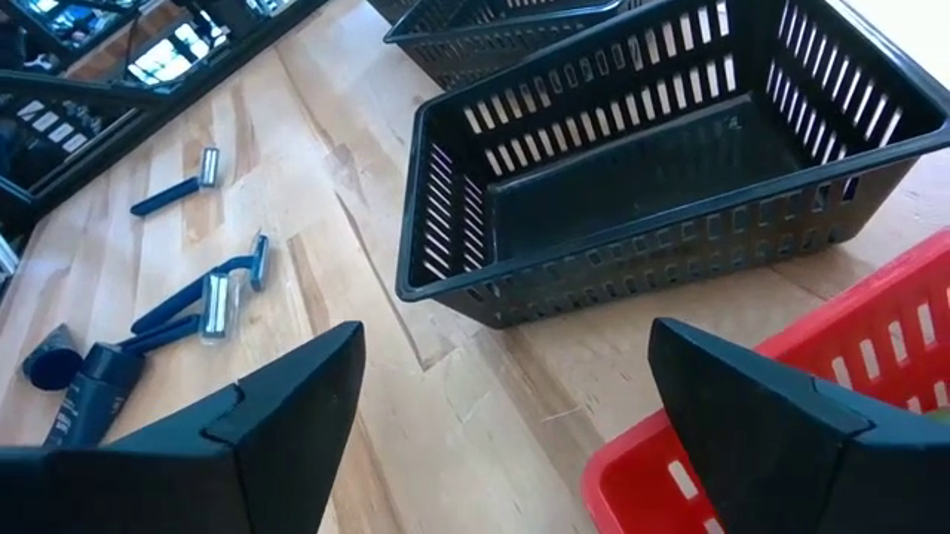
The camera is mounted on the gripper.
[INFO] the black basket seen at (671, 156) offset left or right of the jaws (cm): 7.7 to the right
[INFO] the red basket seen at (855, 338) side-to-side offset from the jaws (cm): 6.7 to the right
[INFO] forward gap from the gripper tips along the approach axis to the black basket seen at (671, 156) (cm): 11.9
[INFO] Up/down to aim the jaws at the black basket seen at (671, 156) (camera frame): up
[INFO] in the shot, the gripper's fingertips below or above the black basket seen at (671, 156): below
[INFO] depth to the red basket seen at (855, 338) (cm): 9.7
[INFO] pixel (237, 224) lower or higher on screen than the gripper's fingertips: higher
